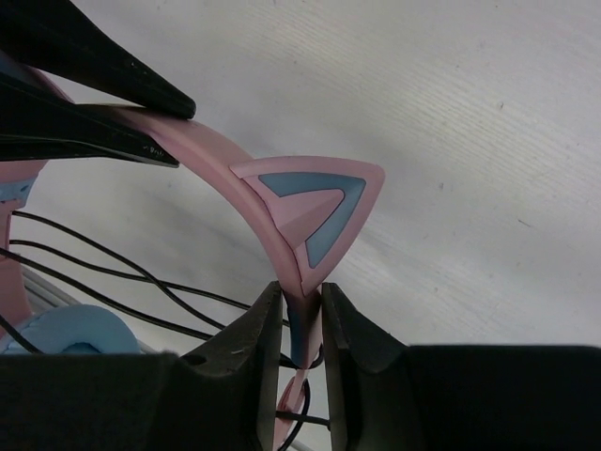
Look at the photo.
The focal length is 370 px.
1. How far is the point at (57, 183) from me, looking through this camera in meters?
Its depth is about 0.345 m.
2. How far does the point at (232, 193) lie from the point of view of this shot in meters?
Approximately 0.122 m.
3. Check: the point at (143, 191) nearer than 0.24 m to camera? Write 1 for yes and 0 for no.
0
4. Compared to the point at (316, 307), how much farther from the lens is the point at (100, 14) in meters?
I'd say 0.156 m.
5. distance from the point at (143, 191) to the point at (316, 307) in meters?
Around 0.244 m.
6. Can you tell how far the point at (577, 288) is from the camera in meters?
That's 0.253 m.
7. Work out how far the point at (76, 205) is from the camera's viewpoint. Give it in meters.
0.345 m from the camera.
